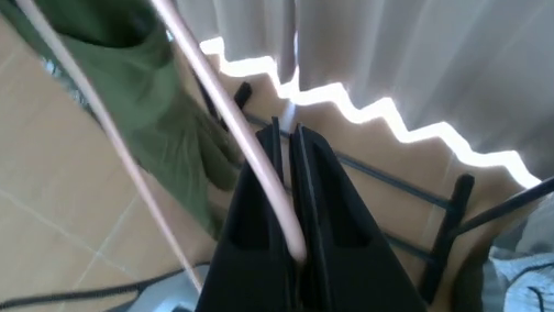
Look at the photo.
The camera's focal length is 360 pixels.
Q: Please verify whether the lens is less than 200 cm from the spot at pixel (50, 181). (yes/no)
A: yes
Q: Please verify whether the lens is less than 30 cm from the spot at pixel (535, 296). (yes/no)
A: no
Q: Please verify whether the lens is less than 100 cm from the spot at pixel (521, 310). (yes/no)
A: yes
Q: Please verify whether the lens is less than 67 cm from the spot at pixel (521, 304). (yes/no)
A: yes
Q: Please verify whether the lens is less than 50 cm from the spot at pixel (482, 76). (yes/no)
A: no
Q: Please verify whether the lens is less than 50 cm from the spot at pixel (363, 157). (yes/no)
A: no
